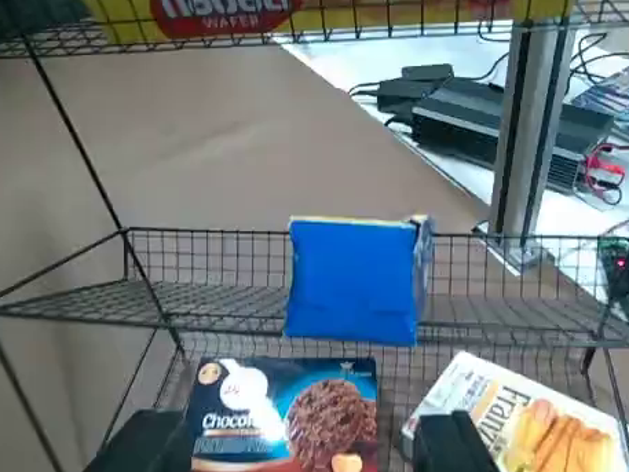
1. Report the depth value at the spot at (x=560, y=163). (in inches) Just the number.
25.5
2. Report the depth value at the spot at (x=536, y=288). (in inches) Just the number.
21.9
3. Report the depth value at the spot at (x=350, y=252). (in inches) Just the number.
9.0
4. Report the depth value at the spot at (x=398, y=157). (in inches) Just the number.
30.2
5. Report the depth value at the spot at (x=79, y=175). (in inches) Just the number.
33.0
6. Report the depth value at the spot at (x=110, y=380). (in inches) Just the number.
21.2
